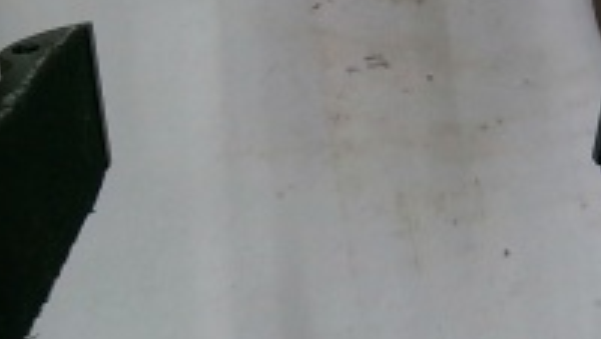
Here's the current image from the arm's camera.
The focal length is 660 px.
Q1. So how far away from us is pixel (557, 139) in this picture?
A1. 9.7 inches

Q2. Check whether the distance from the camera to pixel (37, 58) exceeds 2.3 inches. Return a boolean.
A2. True

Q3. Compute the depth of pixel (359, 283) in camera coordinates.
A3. 9.1 inches

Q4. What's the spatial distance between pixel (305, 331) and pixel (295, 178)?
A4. 2.0 inches

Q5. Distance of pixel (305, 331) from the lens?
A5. 9.0 inches

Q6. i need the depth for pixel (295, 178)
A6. 9.2 inches

